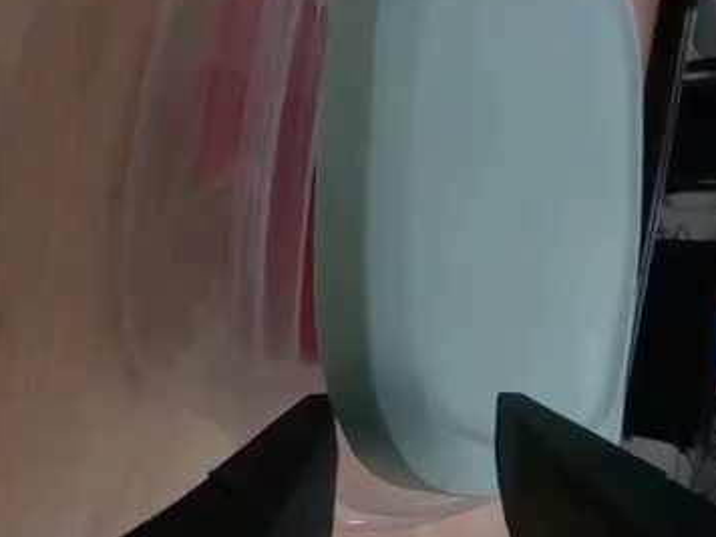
When you look at this picture and think about how far things are from the camera, which would you say is nearer, the spot at (425, 65) or the spot at (173, 208)? Answer in JSON.
Answer:
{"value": "spot at (425, 65)"}
For the spot at (479, 198) and the spot at (276, 441), how much farther from the camera is the first (cm)? Round it. Answer in JSON.
Answer:
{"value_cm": 4}
What's the depth of the spot at (479, 87) in this frame (cm)? Round it. Answer in JSON.
Answer:
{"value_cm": 12}
Report the point-to-point distance between the spot at (479, 198) and the spot at (173, 208). Report lengths in cm. Round it. Answer in JSON.
Answer:
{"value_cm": 8}
Quick one: depth of the spot at (13, 103) (cm)? Round it. Answer in JSON.
Answer:
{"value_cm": 13}
If I'm looking through this camera, how far away is the spot at (542, 175) (cm)? Round it. Answer in JSON.
Answer:
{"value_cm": 15}
Judging from the image, how far is the spot at (13, 103) from the spot at (479, 87) (cm)? Round it. Answer in JSON.
Answer:
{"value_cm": 9}
